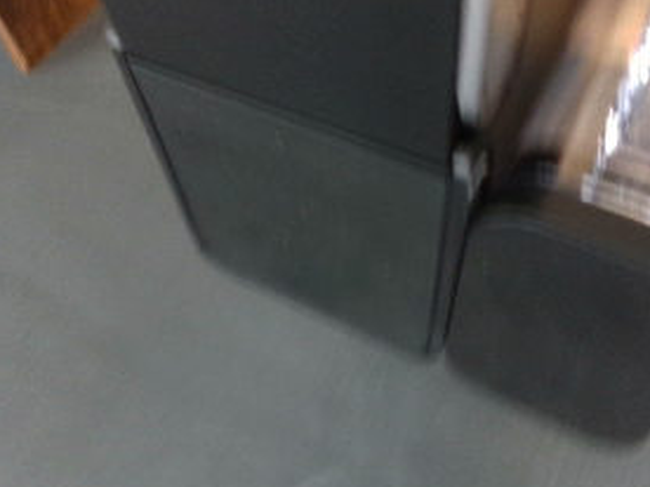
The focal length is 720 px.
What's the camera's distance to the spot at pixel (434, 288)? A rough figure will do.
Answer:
25 cm
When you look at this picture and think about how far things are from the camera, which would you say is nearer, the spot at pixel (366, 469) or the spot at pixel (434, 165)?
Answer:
The spot at pixel (434, 165)
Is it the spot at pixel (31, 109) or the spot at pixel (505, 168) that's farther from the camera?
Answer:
The spot at pixel (31, 109)
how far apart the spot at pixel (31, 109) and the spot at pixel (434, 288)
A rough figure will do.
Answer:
41 cm
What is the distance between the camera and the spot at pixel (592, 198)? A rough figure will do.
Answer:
20 cm
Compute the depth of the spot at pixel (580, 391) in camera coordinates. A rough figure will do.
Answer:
25 cm
